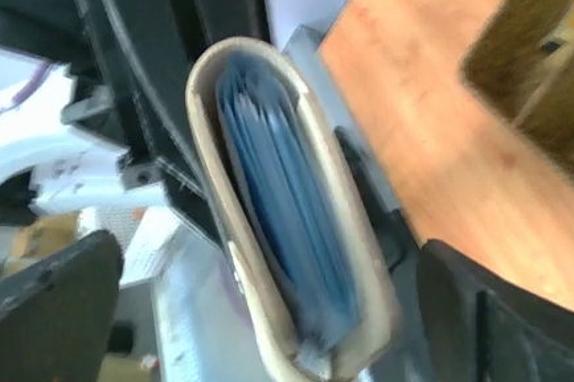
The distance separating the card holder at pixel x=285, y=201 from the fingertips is 1.7 centimetres.
